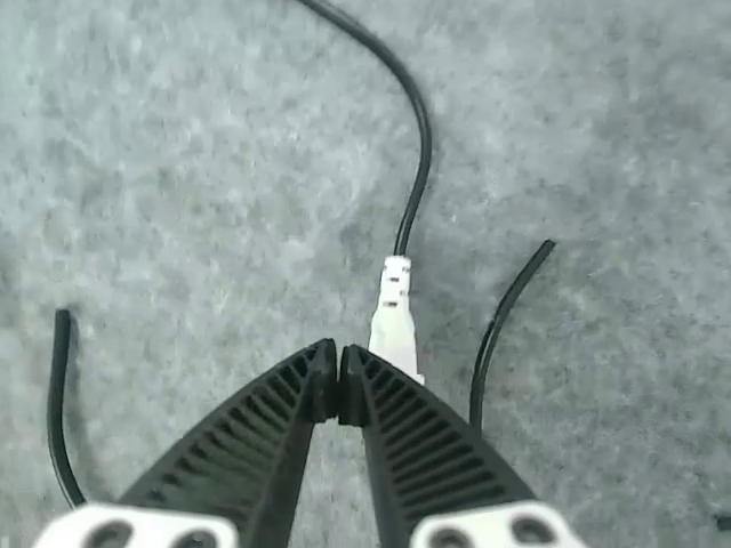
Q1. Please report the distance between the lens and the spot at pixel (237, 231).
A1. 17.1cm.

Q2. What's the distance between the spot at pixel (111, 133) and the spot at pixel (497, 347)?
A2. 14.5cm.

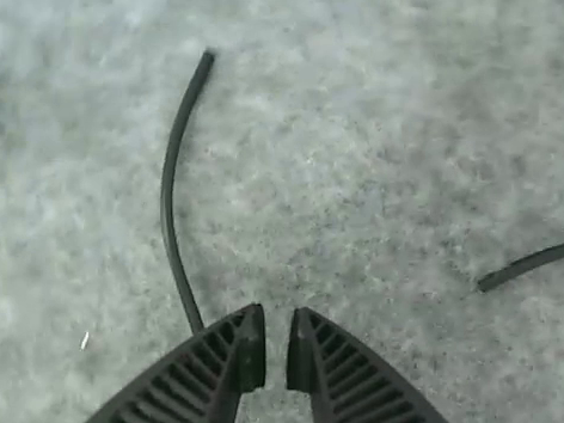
Q3. Please report the distance between the lens and the spot at pixel (267, 281).
A3. 15.2cm.

Q4. What's the distance between the spot at pixel (124, 115) and the spot at pixel (435, 228)?
A4. 9.5cm.

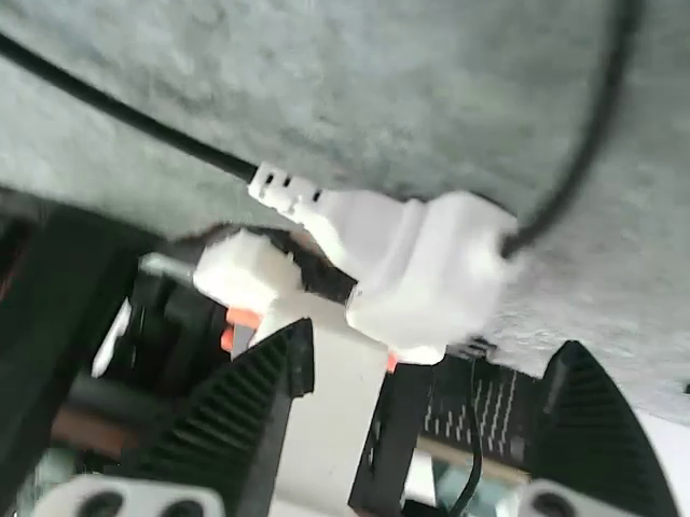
Q5. Please report the distance between the lens and the spot at pixel (187, 50).
A5. 8.9cm.

Q6. What's the distance between the spot at pixel (270, 274) and the spot at pixel (670, 308)?
A6. 12.3cm.

